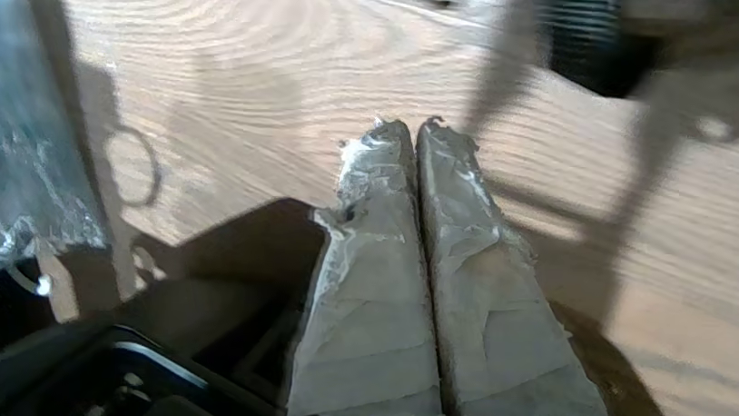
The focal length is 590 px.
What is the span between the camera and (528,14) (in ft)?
1.01

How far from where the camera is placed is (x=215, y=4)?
40.8 centimetres

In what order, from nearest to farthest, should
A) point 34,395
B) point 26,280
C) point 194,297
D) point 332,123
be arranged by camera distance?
point 34,395, point 332,123, point 194,297, point 26,280

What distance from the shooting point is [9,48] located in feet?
1.69

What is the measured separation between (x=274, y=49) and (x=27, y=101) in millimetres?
300

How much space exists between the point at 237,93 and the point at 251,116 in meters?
0.02

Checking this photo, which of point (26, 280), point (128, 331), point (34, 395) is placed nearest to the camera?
point (34, 395)

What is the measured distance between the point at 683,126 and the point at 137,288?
0.59 m

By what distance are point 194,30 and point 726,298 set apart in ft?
1.28

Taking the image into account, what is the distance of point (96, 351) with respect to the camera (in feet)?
1.02

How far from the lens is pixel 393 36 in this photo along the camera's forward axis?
0.35m

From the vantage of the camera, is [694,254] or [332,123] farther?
[332,123]

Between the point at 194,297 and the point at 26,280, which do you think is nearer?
the point at 194,297

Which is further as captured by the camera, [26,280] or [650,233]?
[26,280]

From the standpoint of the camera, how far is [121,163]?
570 mm

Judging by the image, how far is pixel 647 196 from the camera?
326 millimetres

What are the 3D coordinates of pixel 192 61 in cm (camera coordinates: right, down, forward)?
(-13.7, -11.4, 44.7)

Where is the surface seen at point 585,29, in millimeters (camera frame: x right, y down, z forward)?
(68, -56, 183)

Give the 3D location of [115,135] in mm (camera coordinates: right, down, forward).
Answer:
(-241, -69, 552)

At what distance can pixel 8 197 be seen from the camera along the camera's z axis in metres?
0.59

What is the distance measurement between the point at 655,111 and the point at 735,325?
13.7cm

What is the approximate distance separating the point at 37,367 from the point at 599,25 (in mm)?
303

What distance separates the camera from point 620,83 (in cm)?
19.4
